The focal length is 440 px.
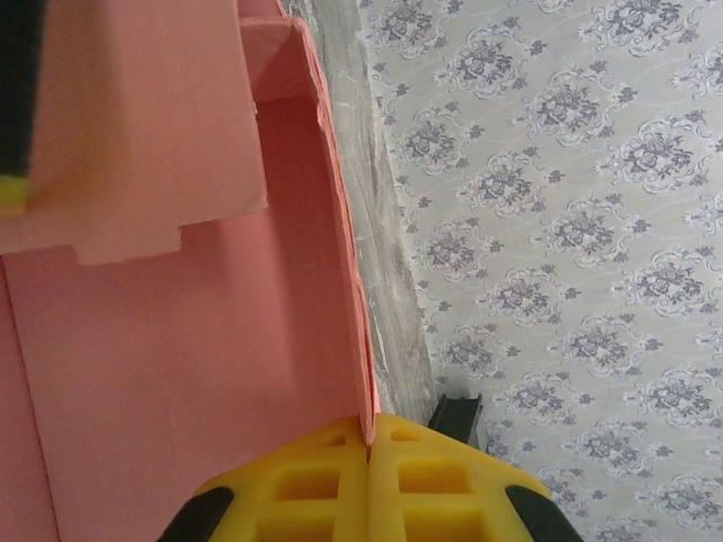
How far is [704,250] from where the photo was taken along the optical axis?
1.258 ft

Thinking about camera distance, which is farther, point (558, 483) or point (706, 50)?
point (558, 483)

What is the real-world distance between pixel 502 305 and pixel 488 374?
82 mm

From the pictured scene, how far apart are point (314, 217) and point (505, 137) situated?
360 mm

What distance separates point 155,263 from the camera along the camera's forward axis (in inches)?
4.68

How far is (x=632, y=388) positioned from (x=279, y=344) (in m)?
0.439

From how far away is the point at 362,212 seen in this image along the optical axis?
0.355 meters

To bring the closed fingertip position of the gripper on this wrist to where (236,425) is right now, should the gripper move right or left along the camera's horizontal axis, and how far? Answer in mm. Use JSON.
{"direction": "left", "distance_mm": 36}

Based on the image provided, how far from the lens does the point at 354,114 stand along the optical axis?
36.6 cm

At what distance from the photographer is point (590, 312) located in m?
0.432

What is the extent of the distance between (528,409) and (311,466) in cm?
46.6

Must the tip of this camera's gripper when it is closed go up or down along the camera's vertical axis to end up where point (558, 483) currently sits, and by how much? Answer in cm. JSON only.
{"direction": "down", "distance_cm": 20.2}

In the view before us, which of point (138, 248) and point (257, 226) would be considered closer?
point (138, 248)

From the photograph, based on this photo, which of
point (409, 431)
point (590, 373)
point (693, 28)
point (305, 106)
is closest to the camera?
point (409, 431)

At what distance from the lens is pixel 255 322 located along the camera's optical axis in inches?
4.68

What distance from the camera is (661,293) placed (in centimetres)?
40.4

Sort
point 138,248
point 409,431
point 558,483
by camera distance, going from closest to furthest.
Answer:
point 138,248 → point 409,431 → point 558,483

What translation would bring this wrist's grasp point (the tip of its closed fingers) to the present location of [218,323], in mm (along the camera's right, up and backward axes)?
(-40, 21, -26)

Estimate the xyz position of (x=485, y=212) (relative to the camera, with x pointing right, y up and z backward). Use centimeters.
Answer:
(12.4, 5.9, -44.6)

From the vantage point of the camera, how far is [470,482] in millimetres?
65

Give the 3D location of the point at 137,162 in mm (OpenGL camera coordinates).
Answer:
(-29, 14, -56)

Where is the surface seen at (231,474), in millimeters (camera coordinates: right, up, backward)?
(-21, -32, -68)

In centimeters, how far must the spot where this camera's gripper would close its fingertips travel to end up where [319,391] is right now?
2.8

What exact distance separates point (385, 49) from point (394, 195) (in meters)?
0.150

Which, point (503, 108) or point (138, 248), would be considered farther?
point (503, 108)

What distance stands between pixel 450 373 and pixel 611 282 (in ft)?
0.634

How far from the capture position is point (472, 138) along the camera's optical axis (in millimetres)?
432
